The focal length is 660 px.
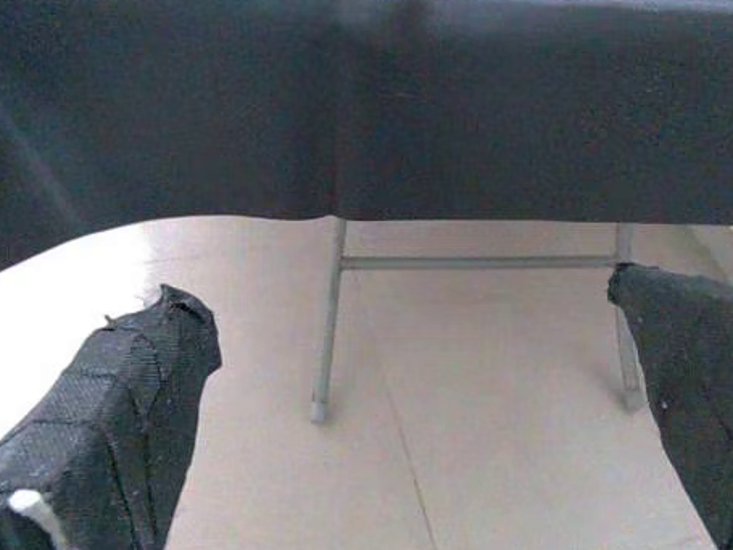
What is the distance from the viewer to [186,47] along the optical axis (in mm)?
243

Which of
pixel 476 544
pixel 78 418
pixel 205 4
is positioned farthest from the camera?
pixel 476 544

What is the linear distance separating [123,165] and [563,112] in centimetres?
18.9

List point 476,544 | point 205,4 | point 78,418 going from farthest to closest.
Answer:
point 476,544 > point 205,4 > point 78,418

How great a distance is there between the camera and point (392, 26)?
0.238 m

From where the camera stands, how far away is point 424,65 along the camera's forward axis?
24.9 cm

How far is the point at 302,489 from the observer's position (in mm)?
785

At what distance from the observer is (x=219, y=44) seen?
242 millimetres

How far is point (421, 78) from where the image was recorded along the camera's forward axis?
0.829 ft

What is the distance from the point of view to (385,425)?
2.766 ft

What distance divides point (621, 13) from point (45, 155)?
24.0cm

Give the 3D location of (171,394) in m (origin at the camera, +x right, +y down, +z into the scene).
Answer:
(-0.025, 0.015, 0.084)

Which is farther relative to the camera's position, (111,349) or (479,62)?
(479,62)

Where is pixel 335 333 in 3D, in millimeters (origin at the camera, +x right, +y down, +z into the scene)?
(-40, 79, 903)

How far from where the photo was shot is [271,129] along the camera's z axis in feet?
0.882

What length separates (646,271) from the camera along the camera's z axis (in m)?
0.100

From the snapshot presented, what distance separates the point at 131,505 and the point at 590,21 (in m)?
0.236

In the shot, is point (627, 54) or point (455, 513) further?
point (455, 513)

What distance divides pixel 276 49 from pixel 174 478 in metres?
0.193

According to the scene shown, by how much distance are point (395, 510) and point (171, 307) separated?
0.749 meters

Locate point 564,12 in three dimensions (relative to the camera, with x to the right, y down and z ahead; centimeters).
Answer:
(7.6, -10.0, 24.0)

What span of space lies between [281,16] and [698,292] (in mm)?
194

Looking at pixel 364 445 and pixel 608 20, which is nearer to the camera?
pixel 608 20
